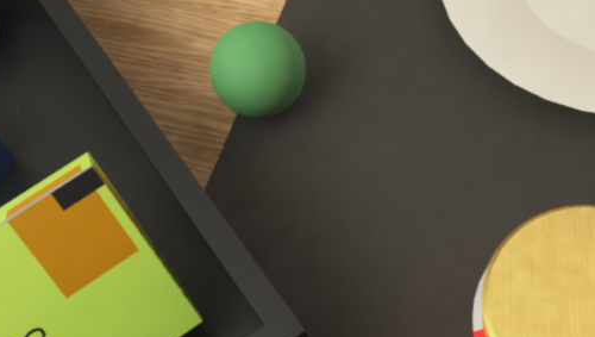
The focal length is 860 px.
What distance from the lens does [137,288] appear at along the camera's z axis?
428mm

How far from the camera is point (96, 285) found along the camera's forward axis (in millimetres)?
422

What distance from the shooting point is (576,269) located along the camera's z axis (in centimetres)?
29.8

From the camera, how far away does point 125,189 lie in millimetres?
522

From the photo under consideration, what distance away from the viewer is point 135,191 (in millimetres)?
521

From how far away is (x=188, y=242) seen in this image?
496 mm

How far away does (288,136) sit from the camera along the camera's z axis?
0.52 metres

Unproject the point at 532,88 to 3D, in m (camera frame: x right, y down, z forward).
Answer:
(0.134, -0.046, 0.490)

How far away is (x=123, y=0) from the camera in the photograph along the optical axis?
605mm

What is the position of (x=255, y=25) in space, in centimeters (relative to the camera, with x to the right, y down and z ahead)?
(-2.4, -8.2, 50.0)

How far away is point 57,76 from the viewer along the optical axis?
0.58 m
